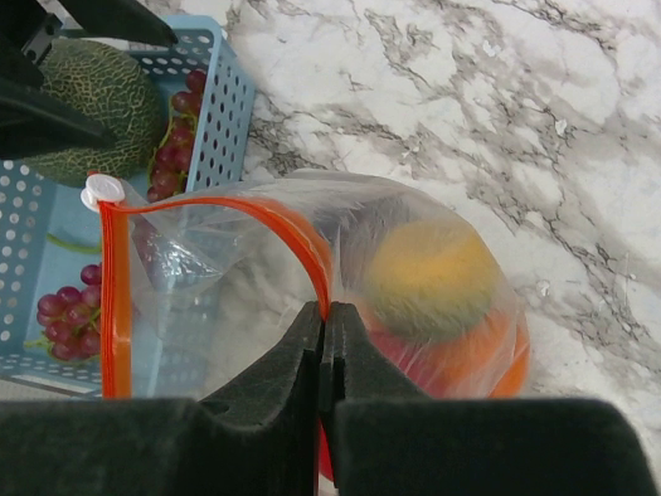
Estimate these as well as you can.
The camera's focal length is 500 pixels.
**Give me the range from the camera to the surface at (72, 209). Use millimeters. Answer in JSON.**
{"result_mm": 475}

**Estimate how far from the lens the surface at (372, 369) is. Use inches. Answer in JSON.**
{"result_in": 3.6}

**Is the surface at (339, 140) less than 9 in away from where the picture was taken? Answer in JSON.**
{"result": false}

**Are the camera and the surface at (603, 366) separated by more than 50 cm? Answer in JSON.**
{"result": false}

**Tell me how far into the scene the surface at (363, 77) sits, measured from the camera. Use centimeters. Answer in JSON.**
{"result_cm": 41.7}

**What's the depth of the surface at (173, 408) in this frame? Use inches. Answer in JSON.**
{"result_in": 1.4}

